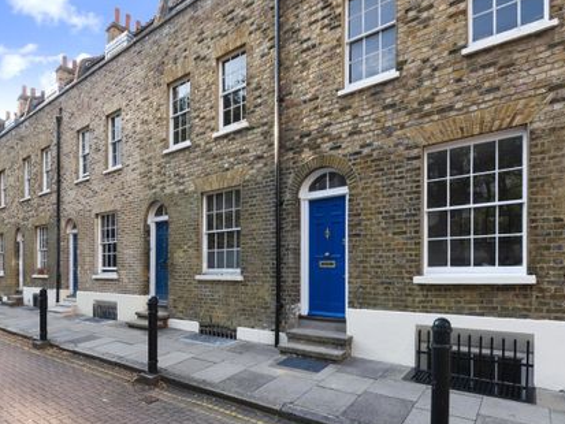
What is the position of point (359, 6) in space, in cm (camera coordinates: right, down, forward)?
(136, -372, 729)

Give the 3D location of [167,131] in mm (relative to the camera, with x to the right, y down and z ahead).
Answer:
(-3110, -2138, 10352)

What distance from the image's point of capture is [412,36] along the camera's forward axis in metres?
6.48

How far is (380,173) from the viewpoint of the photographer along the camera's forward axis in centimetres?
661

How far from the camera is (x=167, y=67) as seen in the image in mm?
10380

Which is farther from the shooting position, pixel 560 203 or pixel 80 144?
pixel 80 144

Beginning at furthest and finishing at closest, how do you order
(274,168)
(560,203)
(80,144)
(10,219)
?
(10,219), (80,144), (274,168), (560,203)

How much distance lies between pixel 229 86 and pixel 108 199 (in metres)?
5.53

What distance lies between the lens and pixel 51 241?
14243 mm

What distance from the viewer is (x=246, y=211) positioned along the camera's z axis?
830 cm

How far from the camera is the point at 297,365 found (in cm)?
625

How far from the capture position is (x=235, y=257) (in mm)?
8696

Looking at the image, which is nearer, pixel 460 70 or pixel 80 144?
pixel 460 70

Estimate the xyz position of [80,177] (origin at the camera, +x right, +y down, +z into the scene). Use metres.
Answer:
(-7.13, -1.22, 13.29)

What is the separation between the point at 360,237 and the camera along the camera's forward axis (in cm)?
675

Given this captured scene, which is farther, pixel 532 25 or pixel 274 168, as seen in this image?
pixel 274 168

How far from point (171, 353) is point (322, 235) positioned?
362cm

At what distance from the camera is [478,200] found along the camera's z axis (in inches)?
234

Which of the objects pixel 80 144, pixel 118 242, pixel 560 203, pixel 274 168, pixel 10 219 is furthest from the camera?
pixel 10 219

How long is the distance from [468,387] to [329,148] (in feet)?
14.4

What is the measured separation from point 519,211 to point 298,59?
4.76m

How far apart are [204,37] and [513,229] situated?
7.88 meters

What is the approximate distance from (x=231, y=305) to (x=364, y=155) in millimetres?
4248
